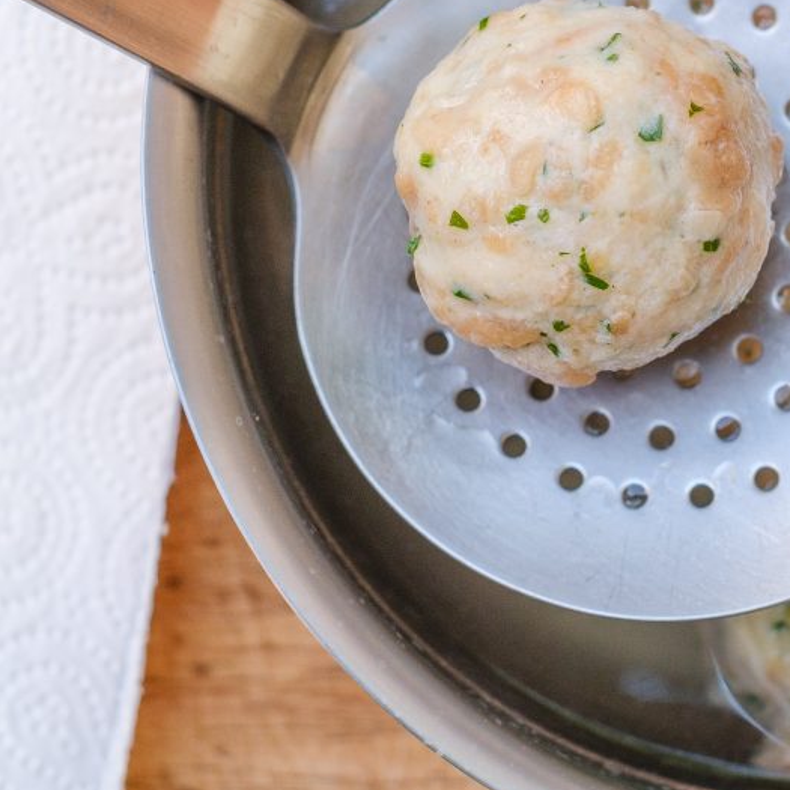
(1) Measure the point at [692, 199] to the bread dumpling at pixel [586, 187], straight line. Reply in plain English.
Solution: The actual distance between the point at [692, 199] and the bread dumpling at pixel [586, 187] is close to 1.6 centimeters.
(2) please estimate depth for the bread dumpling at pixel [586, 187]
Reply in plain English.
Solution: The depth of the bread dumpling at pixel [586, 187] is 31.9 centimeters.
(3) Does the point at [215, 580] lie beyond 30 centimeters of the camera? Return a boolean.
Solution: True
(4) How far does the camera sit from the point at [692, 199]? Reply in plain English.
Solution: From the viewpoint of this photo, the point at [692, 199] is 32.0 centimeters away.
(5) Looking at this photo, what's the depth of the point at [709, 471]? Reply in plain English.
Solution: The image puts the point at [709, 471] at a depth of 36.2 centimeters.
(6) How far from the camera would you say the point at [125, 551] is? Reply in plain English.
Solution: The camera sees the point at [125, 551] at a depth of 41.3 centimeters.
